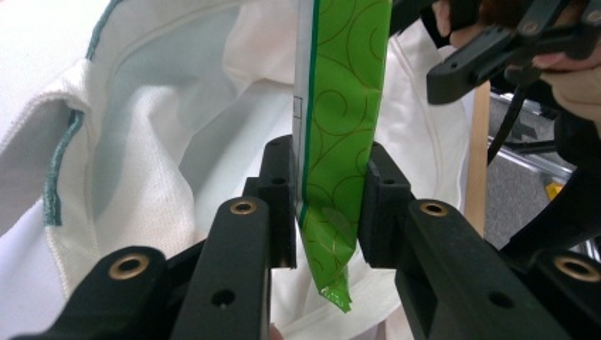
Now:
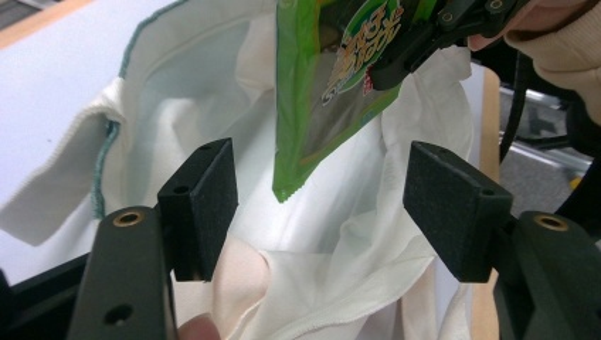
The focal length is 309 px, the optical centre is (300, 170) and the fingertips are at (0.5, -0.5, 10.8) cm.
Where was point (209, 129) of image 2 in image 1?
[191, 121]
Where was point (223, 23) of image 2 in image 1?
[211, 6]
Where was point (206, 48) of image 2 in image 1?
[191, 32]
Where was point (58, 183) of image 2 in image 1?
[8, 178]
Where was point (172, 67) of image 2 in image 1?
[151, 50]
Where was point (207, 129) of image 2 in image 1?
[189, 121]
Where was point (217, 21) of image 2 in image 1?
[204, 4]
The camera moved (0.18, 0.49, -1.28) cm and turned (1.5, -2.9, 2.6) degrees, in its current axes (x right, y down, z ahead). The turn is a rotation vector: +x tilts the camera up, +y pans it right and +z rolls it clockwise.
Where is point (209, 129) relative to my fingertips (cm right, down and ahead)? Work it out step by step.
Same point in image 1: (191, 121)
Lens distortion: small
With the camera's turn undone = (191, 121) rotated by (-1.5, 2.9, -2.6) degrees = (207, 135)
Shift in y = 135 - 129 = 6 px, too small to triangulate
Depth: about 24.4 cm
Right of the camera = (x - centre x) * depth / focal length = (209 - 300) * 24.4 / 309 = -7.2 cm
Down from the camera = (y - centre y) * depth / focal length = (129 - 170) * 24.4 / 309 = -3.2 cm
Offset = (right, down, depth) - fingertips = (-7.2, -3.2, 24.4) - (0.5, -0.5, 10.8) = (-7.7, -2.7, 13.6) cm
Would closing now pinch that exact spot? no
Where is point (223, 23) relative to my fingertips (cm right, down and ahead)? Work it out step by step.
Same point in image 1: (211, 6)
Lens distortion: small
With the camera's turn undone = (211, 6) rotated by (-1.5, 2.9, -2.6) degrees = (222, 22)
Shift in x = 222 - 223 = -1 px, too small to triangulate
Depth: about 21.4 cm
Right of the camera = (x - centre x) * depth / focal length = (223 - 300) * 21.4 / 309 = -5.3 cm
Down from the camera = (y - centre y) * depth / focal length = (23 - 170) * 21.4 / 309 = -10.2 cm
Offset = (right, down, depth) - fingertips = (-5.3, -10.2, 21.4) - (0.5, -0.5, 10.8) = (-5.8, -9.7, 10.6) cm
Would closing now pinch that exact spot? no
